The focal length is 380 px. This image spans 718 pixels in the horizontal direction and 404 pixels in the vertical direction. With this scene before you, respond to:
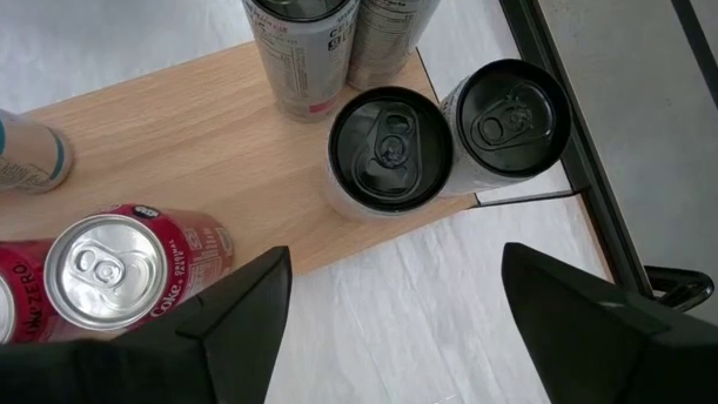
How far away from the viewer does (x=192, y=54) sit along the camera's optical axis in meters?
0.353

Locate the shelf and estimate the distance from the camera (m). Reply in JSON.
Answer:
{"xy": [199, 146], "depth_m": 0.303}

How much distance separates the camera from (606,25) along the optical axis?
4.298 feet

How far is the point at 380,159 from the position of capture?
0.159 m

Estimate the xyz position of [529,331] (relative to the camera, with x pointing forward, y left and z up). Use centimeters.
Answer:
(9.2, -4.2, -3.2)

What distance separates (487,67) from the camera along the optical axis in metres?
0.165

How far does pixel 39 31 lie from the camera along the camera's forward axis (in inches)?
13.54

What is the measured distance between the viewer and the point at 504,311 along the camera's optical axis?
361 mm

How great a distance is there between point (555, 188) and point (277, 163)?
0.894 feet

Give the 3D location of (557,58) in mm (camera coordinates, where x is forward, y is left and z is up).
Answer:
(374, -197, 143)

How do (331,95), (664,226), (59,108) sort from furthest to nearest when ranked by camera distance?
(664,226) > (59,108) > (331,95)

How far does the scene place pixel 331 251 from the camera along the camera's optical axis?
303mm

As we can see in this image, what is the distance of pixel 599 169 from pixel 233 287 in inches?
15.71

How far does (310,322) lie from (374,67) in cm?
22.5

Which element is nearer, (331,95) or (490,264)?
(331,95)

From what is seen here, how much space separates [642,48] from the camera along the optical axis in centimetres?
131.9

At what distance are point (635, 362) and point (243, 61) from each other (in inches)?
12.58

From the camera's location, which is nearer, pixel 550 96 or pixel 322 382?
pixel 550 96
